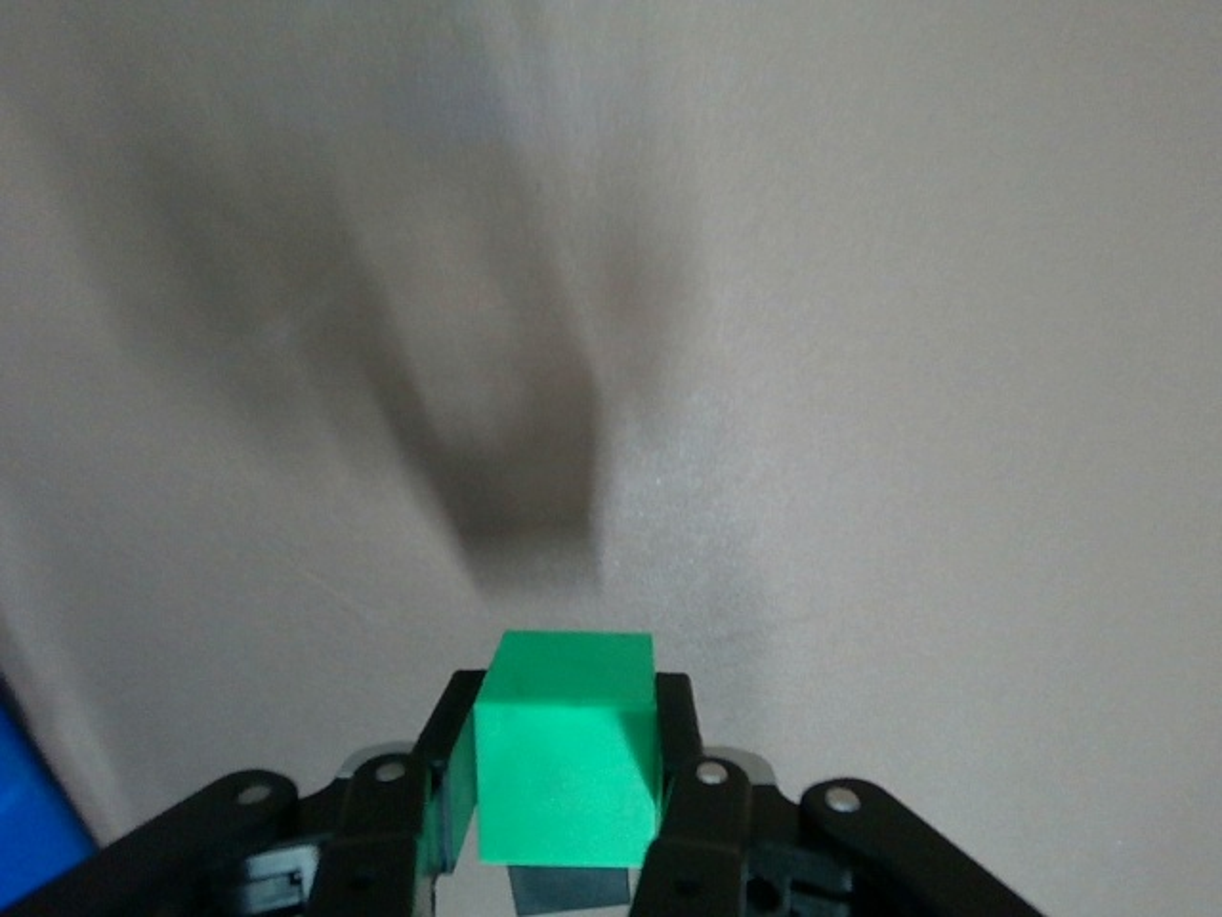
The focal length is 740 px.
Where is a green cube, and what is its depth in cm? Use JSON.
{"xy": [568, 751], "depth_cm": 13.4}
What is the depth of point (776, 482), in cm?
19.8
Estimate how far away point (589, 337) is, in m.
0.174
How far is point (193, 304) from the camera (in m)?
0.163
